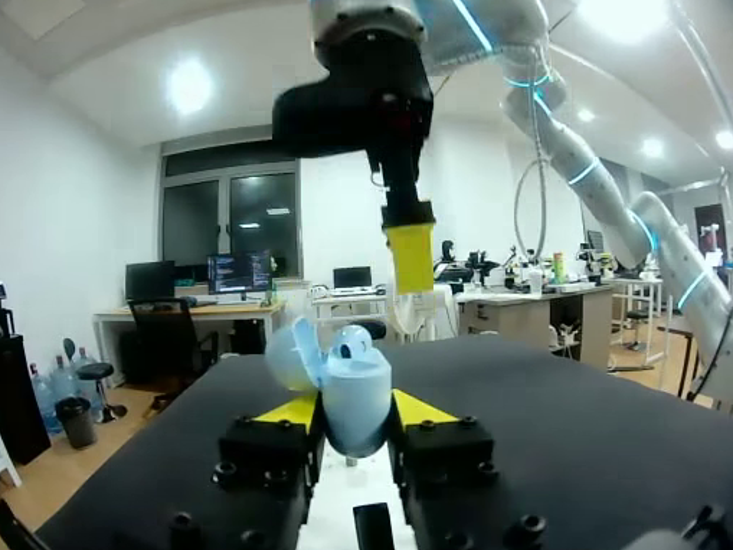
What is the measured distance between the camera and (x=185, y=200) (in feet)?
8.95

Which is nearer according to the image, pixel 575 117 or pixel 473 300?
pixel 473 300

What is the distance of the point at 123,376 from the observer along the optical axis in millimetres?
1906

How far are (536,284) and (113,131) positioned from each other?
3659 mm

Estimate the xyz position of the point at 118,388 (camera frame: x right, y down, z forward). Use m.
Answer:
(-2.073, 0.952, 1.778)

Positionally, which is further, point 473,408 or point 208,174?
point 208,174

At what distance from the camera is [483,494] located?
6.3 cm

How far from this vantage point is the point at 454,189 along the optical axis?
279.7 centimetres

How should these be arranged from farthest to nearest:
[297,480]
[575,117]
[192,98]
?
[575,117] → [192,98] → [297,480]

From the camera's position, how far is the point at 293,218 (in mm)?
2855

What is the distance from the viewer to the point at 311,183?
9.112ft

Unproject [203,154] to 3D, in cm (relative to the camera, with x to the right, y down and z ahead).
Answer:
(-173.6, -130.4, 273.8)

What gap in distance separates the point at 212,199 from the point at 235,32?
1.82 m

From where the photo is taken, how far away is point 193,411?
342mm

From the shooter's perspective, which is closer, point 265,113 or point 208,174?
point 265,113

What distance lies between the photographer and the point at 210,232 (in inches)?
108.60

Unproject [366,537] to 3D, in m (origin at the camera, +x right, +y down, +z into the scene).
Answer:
(0.002, 0.147, 0.122)

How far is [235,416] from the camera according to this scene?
33.8cm

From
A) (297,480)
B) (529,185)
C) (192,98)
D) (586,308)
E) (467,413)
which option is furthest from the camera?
(529,185)

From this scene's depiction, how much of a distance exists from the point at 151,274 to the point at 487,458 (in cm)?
274.8

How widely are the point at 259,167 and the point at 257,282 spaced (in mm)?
1309

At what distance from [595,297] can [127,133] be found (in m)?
4.08

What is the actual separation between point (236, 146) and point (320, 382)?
330.2cm
